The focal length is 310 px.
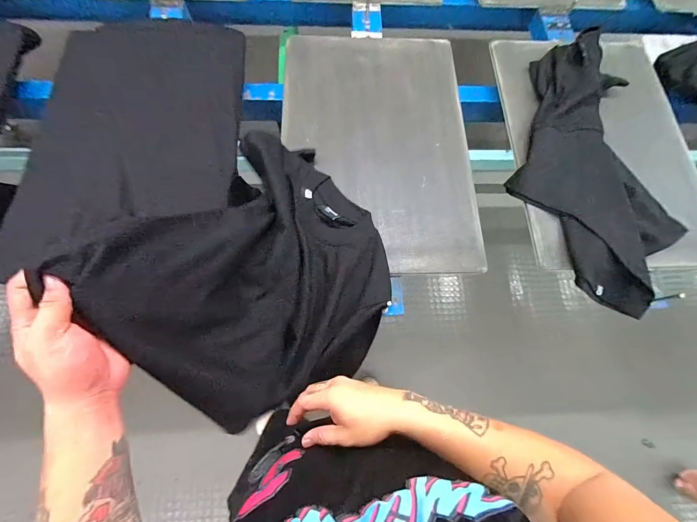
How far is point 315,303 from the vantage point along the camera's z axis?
0.554 metres

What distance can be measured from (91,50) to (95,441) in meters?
0.887

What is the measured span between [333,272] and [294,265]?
0.073m

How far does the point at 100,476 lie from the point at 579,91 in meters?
1.018

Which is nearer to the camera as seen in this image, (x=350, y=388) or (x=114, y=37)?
(x=350, y=388)

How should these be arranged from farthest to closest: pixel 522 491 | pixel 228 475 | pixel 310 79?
1. pixel 310 79
2. pixel 228 475
3. pixel 522 491

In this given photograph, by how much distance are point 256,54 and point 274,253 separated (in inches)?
29.07

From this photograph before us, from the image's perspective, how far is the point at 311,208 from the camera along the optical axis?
0.602m

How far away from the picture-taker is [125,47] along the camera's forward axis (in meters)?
0.791

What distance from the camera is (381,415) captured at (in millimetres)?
394

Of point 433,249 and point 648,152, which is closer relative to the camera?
point 433,249

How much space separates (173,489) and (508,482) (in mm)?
505

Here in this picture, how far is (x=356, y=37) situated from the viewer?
772mm

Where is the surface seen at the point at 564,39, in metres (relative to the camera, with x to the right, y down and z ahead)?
(0.548, -0.563, 0.797)

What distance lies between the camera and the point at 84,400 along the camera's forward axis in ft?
0.945

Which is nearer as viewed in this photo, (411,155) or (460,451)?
(460,451)

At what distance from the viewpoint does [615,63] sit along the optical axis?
82.5 cm

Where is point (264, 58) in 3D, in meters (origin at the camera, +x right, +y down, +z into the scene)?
(-0.253, -0.609, 0.942)

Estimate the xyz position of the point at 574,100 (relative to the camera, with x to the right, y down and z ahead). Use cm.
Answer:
(50.0, -35.6, 69.2)

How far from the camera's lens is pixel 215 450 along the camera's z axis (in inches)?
23.10

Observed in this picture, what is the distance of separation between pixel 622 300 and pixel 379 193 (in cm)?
50.6

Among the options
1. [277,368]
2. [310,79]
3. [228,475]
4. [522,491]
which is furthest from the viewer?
[310,79]

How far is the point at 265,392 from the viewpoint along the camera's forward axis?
482mm
